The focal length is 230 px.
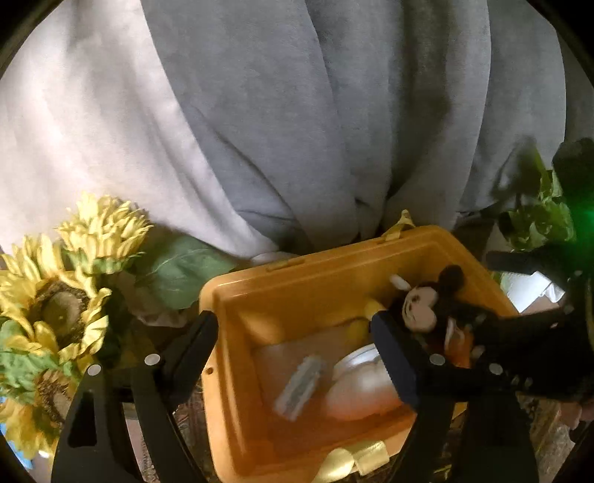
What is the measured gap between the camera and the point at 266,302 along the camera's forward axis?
0.233 meters

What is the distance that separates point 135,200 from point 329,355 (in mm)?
291

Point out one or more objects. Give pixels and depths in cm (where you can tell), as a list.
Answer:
- orange plastic bin (238,294): 21.7 cm
- small pale tissue pack (299,386): 20.2 cm
- yellow artificial sunflowers (59,297)

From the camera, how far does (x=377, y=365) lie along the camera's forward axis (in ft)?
0.606

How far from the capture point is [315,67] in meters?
0.126

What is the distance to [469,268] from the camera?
20.2 centimetres

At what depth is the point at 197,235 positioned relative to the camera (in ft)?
0.773

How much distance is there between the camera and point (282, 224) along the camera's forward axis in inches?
13.15

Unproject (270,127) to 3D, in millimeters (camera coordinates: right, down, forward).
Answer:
(-19, -101, 165)

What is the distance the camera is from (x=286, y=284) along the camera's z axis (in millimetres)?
224

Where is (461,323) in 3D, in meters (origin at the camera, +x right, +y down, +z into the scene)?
(0.113, 0.048, 0.118)

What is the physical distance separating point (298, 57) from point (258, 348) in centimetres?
32.5

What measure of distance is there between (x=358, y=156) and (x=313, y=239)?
117mm

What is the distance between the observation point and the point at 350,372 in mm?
191

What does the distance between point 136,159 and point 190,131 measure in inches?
3.53

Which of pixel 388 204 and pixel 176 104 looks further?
pixel 388 204

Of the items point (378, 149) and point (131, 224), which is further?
point (378, 149)

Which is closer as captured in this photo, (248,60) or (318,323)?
(248,60)
